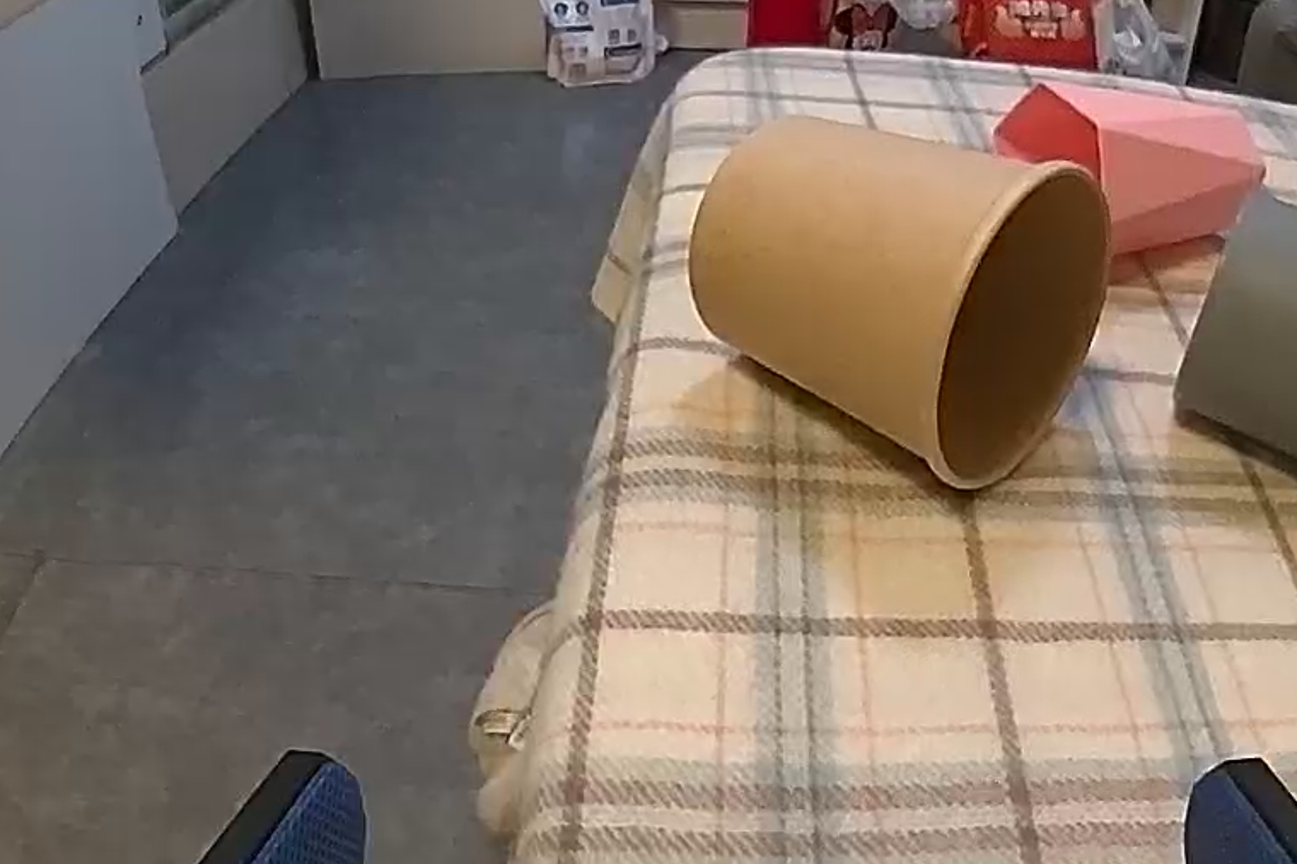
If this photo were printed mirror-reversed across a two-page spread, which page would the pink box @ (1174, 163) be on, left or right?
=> left
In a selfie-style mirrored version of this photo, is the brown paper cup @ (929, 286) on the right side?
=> no
